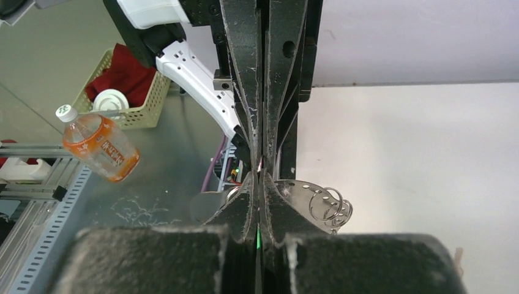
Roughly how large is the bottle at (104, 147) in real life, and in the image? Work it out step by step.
Real size ≈ 19.2 cm
Edge pixels: (57, 110), (132, 169)
Size in the image = √((132 − 57)² + (169 − 110)²) = 95 px
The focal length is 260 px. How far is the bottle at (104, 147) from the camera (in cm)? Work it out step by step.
Distance from the camera = focal length × real size / size in the image = 260 × 19.2 / 95 = 52.5 cm
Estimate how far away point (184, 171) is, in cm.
60.9
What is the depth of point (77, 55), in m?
0.977
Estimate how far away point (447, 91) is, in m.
0.650
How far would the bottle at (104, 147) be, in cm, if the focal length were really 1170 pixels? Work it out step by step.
Distance from the camera = focal length × real size / size in the image = 1170 × 19.2 / 95 = 236.5 cm
